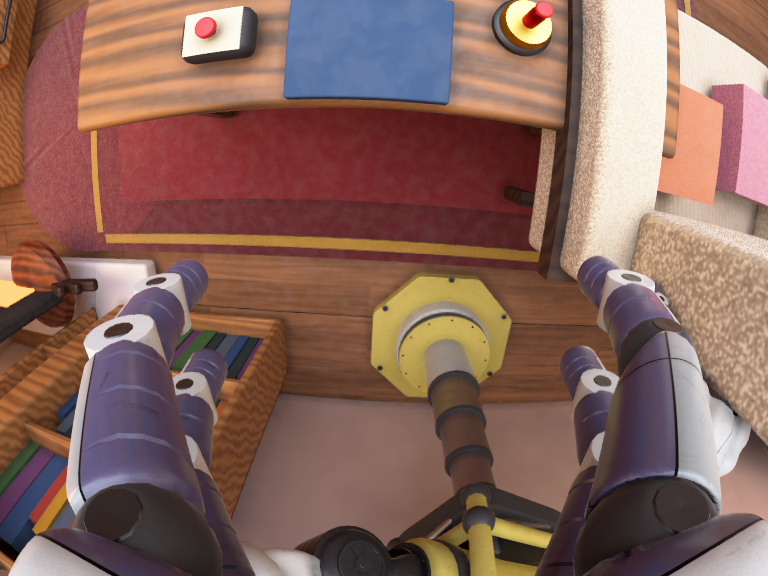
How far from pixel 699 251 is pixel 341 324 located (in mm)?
1287

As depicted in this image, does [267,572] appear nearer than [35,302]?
Yes

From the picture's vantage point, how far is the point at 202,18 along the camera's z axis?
40.3 cm

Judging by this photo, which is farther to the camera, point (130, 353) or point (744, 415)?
point (744, 415)

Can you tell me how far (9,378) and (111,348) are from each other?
60.33 inches

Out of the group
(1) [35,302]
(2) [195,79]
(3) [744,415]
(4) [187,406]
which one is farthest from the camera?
(1) [35,302]

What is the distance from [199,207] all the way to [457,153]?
0.99 meters

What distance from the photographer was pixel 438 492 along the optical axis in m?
1.15

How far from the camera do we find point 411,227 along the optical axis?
1309 mm

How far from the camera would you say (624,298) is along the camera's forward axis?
130mm

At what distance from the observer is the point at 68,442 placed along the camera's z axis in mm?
663

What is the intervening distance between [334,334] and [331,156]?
712mm

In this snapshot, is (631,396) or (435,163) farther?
(435,163)

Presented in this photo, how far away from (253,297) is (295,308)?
18.3cm

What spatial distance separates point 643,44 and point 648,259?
353mm

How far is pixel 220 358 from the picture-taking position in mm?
209

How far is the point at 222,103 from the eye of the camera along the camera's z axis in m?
0.53

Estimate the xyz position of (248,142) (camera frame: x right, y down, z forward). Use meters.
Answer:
(-0.487, -0.523, 1.187)

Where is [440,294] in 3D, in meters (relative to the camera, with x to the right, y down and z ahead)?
(0.215, 0.025, 1.383)

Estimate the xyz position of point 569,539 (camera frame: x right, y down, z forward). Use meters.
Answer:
(0.061, 0.083, 0.090)

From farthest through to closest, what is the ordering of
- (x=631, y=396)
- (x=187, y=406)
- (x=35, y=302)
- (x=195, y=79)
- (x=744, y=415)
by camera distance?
(x=35, y=302) → (x=195, y=79) → (x=744, y=415) → (x=187, y=406) → (x=631, y=396)

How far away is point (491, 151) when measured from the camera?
3.918ft

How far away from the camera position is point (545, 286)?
141.5cm
